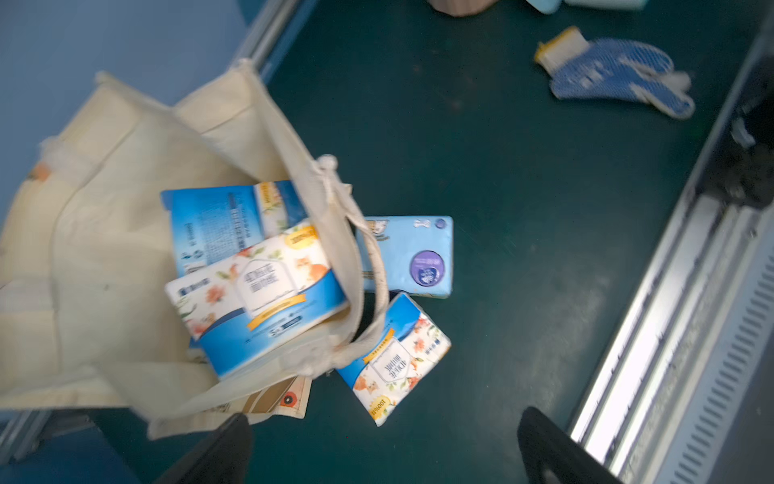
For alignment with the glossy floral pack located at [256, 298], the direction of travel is left.
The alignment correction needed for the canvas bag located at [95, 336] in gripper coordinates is 9.8 in to the left and 3.0 in down.
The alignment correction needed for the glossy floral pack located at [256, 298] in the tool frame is 4.3 in to the left and 1.9 in down.
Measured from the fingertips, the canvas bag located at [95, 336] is 11.2 in away.
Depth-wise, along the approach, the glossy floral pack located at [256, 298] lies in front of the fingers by 5.1 in.
